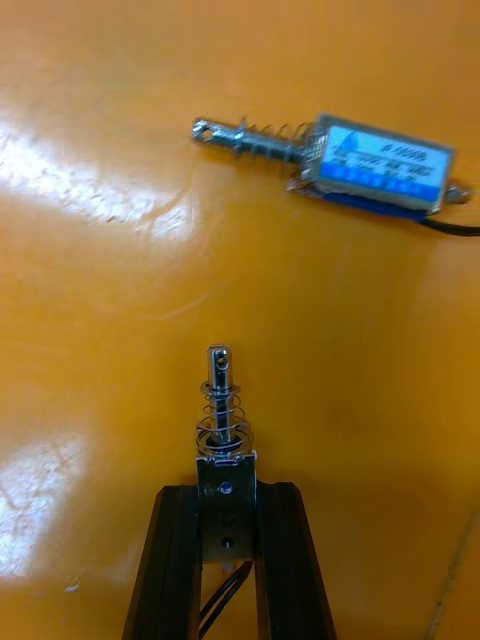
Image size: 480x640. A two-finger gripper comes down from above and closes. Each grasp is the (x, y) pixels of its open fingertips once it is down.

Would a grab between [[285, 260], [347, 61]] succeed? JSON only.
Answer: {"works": true}

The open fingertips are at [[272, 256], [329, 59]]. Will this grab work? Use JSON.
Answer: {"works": true}

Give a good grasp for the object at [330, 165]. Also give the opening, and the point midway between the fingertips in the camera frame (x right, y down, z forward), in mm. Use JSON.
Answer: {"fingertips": [[288, 246], [332, 78]], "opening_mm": 38, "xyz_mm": [18, -33, 89]}

